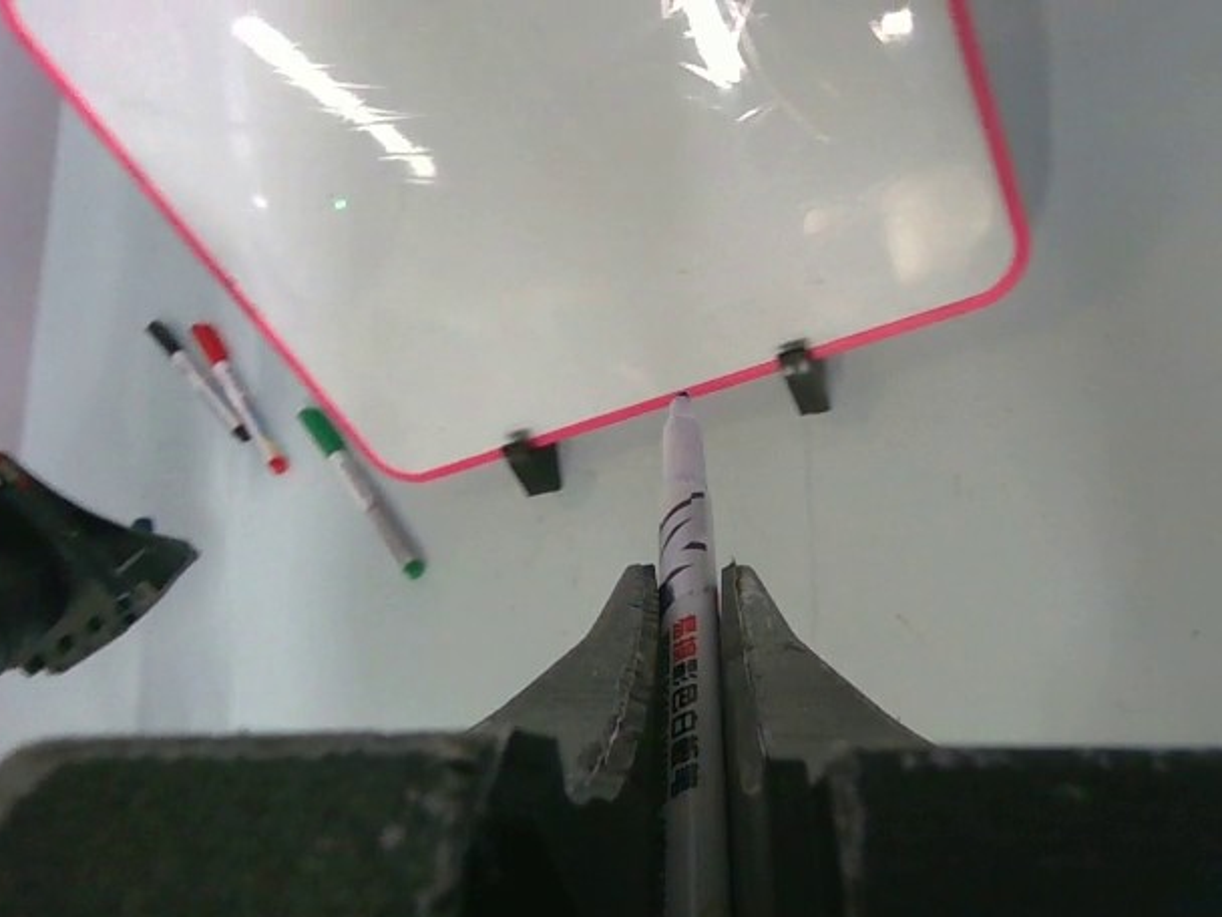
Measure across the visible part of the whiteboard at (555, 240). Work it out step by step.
Physical size ~ 37.3 cm
Edge pixels: (187, 240), (1026, 240)
Apparent size = 1026 - 187 = 839 px
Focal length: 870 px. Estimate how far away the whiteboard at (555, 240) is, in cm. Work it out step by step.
Depth = focal length * physical size / apparent size = 870 * 37.3 / 839 = 38.7 cm
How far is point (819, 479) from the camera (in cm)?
39.9
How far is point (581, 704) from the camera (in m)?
0.085
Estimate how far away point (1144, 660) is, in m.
0.333
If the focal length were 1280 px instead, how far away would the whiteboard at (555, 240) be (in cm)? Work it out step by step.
Depth = focal length * physical size / apparent size = 1280 * 37.3 / 839 = 56.9 cm
